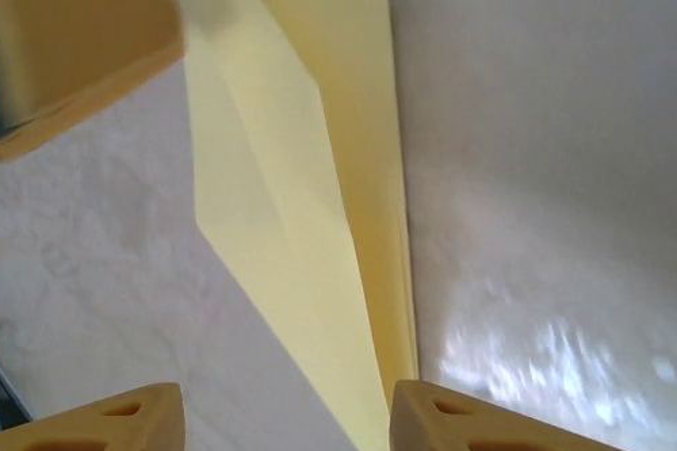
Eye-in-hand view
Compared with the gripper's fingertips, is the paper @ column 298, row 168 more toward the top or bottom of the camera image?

top

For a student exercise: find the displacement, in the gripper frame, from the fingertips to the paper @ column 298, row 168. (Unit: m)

right: 0.003, up: 0.006 and forward: 0.097

